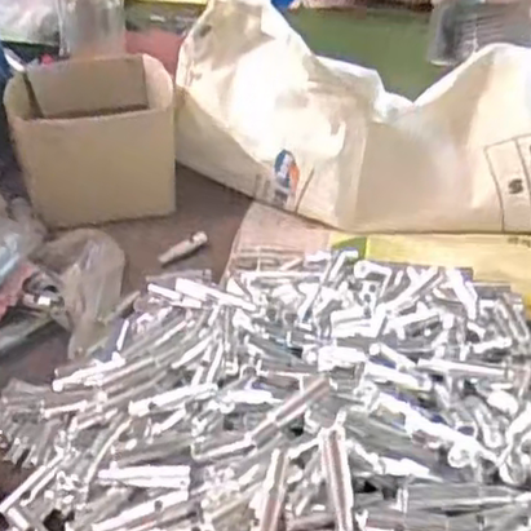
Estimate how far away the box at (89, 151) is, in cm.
78.9
